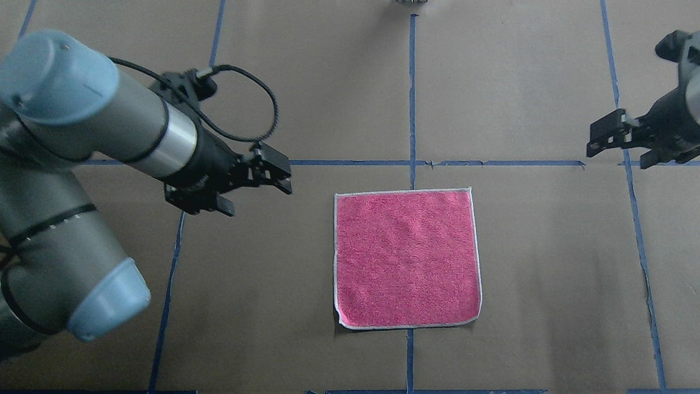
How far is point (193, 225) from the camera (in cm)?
85.1
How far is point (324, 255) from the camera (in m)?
0.832
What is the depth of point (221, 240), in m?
0.845
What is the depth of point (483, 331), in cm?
79.1
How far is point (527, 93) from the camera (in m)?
0.952
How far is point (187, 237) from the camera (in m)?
0.842
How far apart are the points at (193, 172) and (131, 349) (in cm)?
41.6
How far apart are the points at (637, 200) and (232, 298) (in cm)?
72.2
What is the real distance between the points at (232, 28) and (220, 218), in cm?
41.2
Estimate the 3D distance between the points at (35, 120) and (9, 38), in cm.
83.1
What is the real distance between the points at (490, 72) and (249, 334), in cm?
66.1
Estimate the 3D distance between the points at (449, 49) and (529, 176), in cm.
31.6
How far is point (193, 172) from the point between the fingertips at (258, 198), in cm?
16.1
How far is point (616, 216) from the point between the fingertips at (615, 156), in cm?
17.4
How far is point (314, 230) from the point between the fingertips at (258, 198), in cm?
18.0
